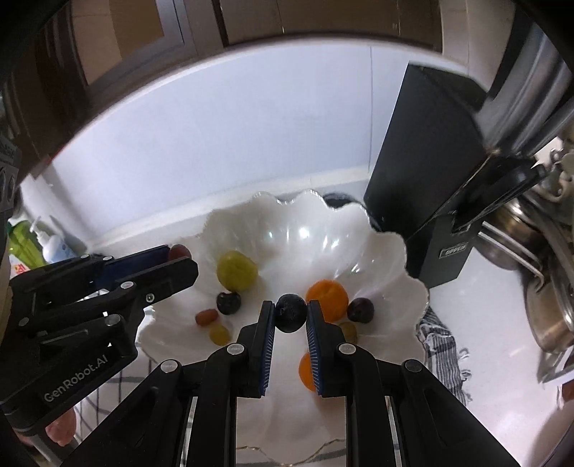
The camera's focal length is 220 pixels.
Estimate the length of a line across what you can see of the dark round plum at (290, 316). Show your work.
Physical size: about 2.3 cm
Endpoints: (290, 293), (290, 333)
Size in pixels = 333 - 293 = 40 px
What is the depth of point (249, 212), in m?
0.276
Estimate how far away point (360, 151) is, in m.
0.294
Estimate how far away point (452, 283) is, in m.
0.232
